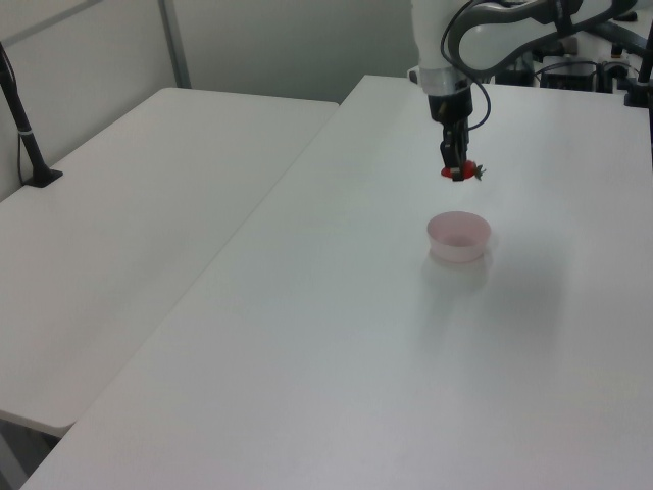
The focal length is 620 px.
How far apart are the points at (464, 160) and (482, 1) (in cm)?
32.4
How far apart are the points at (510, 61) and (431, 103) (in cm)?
20.2
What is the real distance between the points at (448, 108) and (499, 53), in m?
0.185
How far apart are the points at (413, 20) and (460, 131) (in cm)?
21.2
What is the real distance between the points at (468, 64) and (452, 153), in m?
0.203
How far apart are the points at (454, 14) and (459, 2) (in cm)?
1.9
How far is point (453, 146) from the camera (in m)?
1.080
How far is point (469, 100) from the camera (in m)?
1.080
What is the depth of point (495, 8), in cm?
90.1
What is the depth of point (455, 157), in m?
1.100
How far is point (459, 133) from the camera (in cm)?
111.2
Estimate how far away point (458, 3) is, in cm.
97.6
